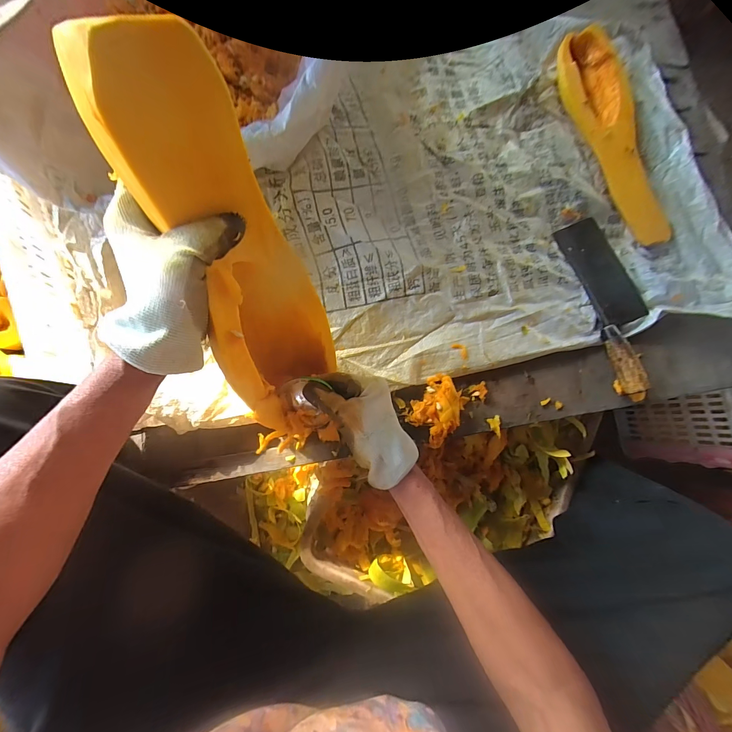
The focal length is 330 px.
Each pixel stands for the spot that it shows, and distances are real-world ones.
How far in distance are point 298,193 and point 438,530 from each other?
1.384 ft

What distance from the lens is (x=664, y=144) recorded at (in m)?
0.471

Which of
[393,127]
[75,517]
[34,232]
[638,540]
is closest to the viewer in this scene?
[75,517]

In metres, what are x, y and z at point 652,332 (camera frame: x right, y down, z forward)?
(0.406, -0.048, 0.466)

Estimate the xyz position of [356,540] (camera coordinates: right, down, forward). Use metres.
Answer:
(-0.014, 0.253, 0.478)

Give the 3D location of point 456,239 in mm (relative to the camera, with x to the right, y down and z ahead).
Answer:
(125, -173, 451)

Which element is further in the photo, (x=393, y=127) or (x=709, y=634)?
(x=393, y=127)

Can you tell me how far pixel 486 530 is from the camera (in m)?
0.503

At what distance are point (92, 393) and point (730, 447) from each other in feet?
2.917

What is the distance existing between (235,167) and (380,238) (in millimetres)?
247

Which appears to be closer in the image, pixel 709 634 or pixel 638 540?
pixel 709 634

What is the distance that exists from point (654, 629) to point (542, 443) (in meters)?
0.221

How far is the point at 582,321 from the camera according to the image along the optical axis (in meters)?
0.459

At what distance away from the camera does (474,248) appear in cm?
44.9

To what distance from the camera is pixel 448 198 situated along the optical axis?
45.0cm

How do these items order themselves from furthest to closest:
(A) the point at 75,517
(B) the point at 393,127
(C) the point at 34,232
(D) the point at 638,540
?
1. (C) the point at 34,232
2. (B) the point at 393,127
3. (D) the point at 638,540
4. (A) the point at 75,517

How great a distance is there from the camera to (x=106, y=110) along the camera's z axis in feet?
0.526

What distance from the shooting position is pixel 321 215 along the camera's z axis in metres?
0.430

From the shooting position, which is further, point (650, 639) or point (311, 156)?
point (311, 156)

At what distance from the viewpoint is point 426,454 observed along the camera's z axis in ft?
1.623

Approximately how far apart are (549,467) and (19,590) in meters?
0.577

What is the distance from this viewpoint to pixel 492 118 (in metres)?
0.468

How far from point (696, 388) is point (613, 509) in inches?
8.97
